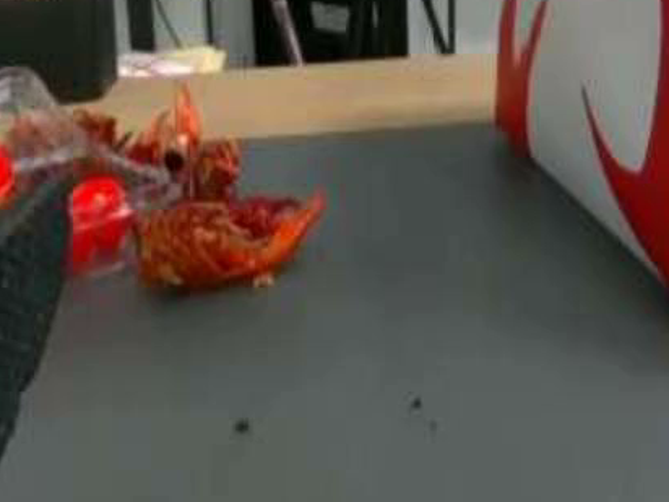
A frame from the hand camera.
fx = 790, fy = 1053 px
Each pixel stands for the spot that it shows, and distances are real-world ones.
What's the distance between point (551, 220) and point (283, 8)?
231.2 cm.

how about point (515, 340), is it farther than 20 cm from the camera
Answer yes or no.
Yes.

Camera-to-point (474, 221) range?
41.6 cm.

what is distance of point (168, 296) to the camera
36.4 cm.

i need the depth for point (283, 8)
262.6 cm.

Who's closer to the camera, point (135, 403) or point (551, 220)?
Point (135, 403).

